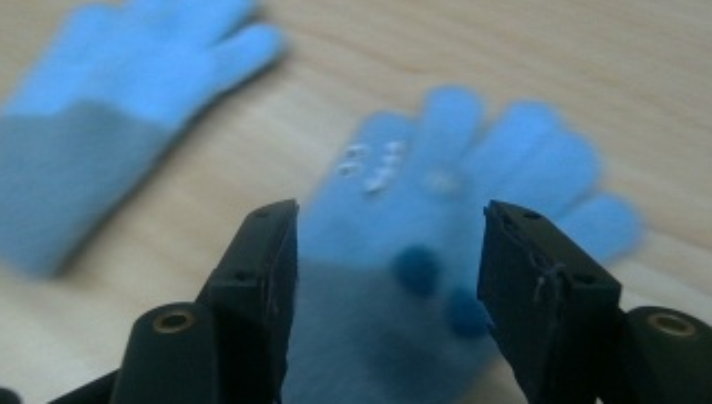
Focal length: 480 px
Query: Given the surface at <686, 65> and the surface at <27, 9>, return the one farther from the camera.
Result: the surface at <27, 9>
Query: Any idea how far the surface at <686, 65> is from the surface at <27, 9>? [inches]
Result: roughly 10.2 inches
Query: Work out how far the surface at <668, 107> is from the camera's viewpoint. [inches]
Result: roughly 6.5 inches
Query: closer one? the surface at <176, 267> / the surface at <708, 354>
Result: the surface at <708, 354>
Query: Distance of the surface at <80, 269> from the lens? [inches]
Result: roughly 6.0 inches
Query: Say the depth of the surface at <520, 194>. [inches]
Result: roughly 5.7 inches
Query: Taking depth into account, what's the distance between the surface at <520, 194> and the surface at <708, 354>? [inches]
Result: roughly 3.4 inches
